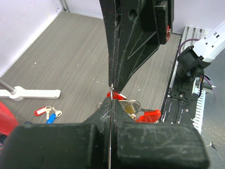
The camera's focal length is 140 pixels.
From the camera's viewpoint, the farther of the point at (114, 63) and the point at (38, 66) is the point at (38, 66).
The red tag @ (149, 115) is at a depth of 174 mm.
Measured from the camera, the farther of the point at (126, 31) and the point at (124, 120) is the point at (126, 31).
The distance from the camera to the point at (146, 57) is 168 mm.
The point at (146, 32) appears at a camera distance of 155 mm.
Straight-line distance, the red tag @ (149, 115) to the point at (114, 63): 81 mm.
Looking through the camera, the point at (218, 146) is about 418 mm away.
